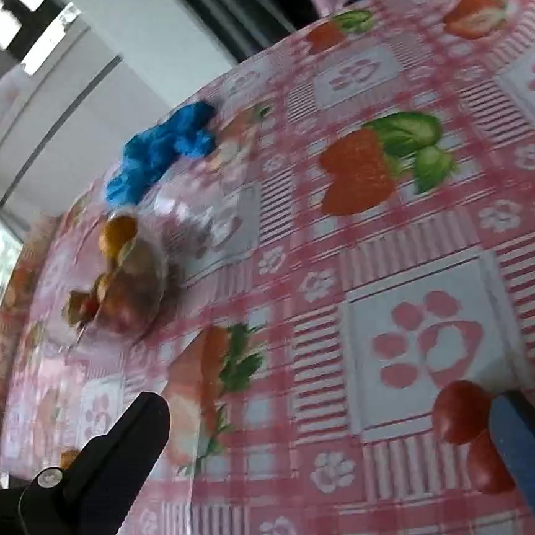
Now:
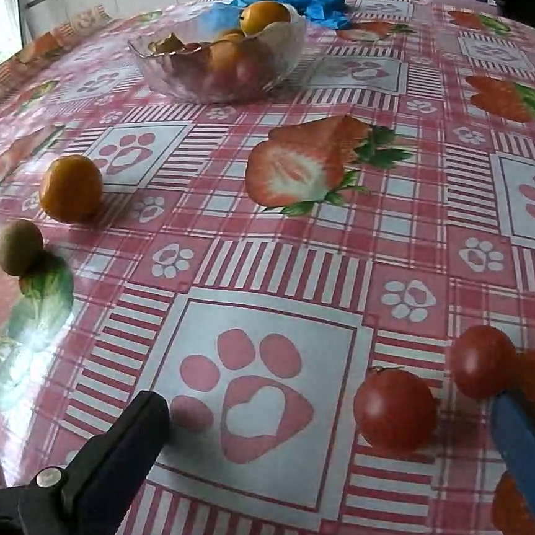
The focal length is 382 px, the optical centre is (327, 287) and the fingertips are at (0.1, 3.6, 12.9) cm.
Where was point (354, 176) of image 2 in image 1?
[223, 414]
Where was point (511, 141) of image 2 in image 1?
[365, 257]
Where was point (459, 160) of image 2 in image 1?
[306, 339]
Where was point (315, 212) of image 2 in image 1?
[204, 469]
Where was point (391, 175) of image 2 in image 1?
[249, 397]
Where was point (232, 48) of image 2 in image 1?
[108, 296]
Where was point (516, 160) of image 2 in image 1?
[370, 292]
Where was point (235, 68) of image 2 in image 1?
[121, 315]
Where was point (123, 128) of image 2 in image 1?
[90, 388]
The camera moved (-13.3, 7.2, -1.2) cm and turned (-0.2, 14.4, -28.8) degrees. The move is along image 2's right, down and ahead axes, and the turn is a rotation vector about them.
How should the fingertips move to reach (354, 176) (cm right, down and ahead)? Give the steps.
Match in image 1: (223, 414)
Lens distortion: noticeable, but triangulation still works here
With the camera's turn undone = (223, 414) rotated by (0.2, -14.4, 28.8) degrees = (57, 329)
Shift in x = 57 - 354 = -297 px
Pixels from centre = 57 - 327 = -270 px
Depth = (focal length * move right - pixels from centre * move ahead) / shift = (382 * (-13.3) - (-270) * (-1.2)) / (-297) = (-5080.6 - 324) / (-297) = -5404.6 / (-297) = 18.2 cm
Right of the camera = (x - centre x) * depth / focal length = (354 - 327) * 18.2 / 382 = 1.3 cm
Down from the camera = (y - centre y) * depth / focal length = (176 - 287) * 18.2 / 382 = -5.3 cm
From the fingertips = (right, down, depth) - fingertips = (1.3, -5.3, 18.2) - (0.1, 3.6, 12.9) = (1.2, -8.9, 5.3) cm
If I closed now, would that point be between the fingertips? no
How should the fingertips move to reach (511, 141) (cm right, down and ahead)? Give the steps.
Match in image 1: (365, 257)
Lens distortion: too large to triangulate
Depth by eye ≈ 19.9 cm
Right of the camera ≈ 11.1 cm
Down from the camera ≈ -8.8 cm
From the fingertips = (right, down, depth) - fingertips = (11.1, -8.8, 19.9) - (0.1, 3.6, 12.9) = (11.0, -12.4, 7.0) cm
If I closed now, would that point be between the fingertips? no
